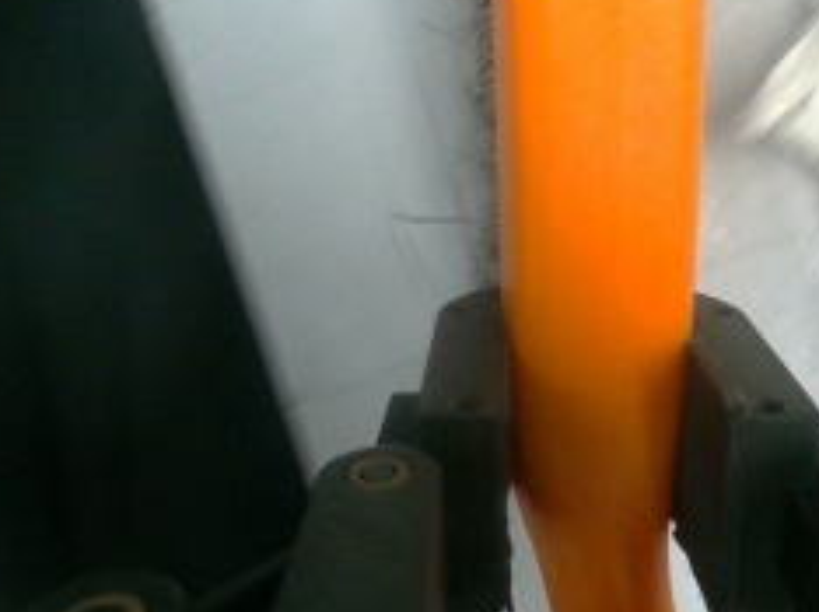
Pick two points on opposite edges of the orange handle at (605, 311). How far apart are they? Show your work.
Actual size ≈ 2.1 cm
Edges: (509, 311), (691, 311)
Size in the image = 691 - 509 = 182 px
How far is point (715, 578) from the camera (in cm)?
8.0
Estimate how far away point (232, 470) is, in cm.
17.0
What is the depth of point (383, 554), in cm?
6.1
